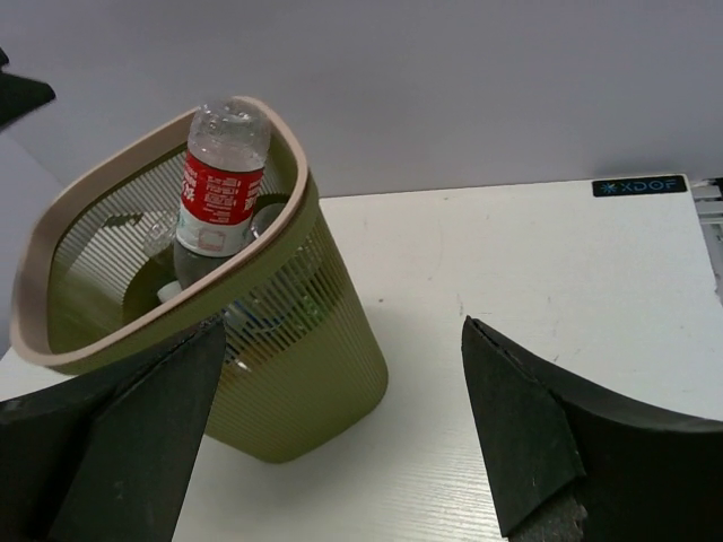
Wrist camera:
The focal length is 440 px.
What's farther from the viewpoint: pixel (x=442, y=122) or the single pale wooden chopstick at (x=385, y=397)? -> Can't see any single pale wooden chopstick
Now determine: the bin at (x=296, y=363) or pixel (x=103, y=115), which is farther from the camera? -> Pixel (x=103, y=115)
